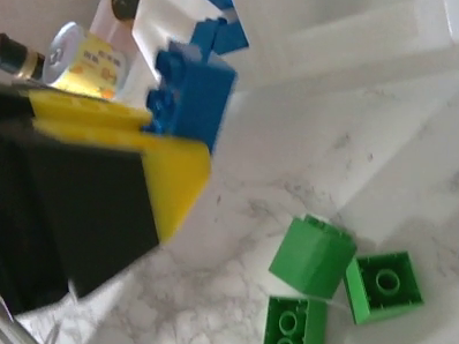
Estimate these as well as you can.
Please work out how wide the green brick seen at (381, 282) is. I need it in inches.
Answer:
1.5 in.
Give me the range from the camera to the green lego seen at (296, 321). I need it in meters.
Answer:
0.271 m.
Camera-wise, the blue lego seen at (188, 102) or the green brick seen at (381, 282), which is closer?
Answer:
The blue lego.
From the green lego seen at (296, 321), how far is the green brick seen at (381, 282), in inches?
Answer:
2.2 in.
